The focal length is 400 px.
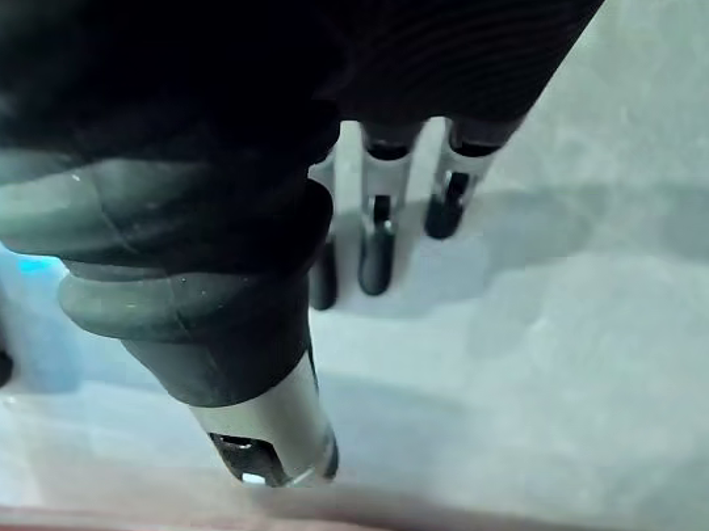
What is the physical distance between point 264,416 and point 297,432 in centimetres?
1.5

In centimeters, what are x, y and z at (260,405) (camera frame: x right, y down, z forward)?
(-2.1, 3.1, 8.7)

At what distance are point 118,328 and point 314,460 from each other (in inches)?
2.87

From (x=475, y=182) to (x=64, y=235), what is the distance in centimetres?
13.4

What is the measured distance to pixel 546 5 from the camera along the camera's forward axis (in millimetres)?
67

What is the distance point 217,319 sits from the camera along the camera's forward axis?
63mm

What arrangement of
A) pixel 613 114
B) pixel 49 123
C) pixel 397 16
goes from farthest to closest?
pixel 613 114, pixel 397 16, pixel 49 123

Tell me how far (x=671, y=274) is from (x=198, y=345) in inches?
7.37

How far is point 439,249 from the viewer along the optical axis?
17.1 cm

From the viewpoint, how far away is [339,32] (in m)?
0.058

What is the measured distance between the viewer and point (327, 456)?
0.381 ft

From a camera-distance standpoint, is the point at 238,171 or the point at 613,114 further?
the point at 613,114

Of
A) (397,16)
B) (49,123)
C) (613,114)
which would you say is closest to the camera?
(49,123)

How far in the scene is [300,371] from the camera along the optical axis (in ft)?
0.294

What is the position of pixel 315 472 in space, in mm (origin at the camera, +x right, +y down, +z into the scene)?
(-11, 62, 114)

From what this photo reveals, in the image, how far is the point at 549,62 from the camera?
0.079 metres

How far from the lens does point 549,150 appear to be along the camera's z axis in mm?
150

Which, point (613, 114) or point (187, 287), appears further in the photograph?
point (613, 114)

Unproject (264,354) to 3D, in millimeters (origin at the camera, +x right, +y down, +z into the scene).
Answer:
(-18, 18, 77)

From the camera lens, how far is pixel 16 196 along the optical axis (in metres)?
0.048
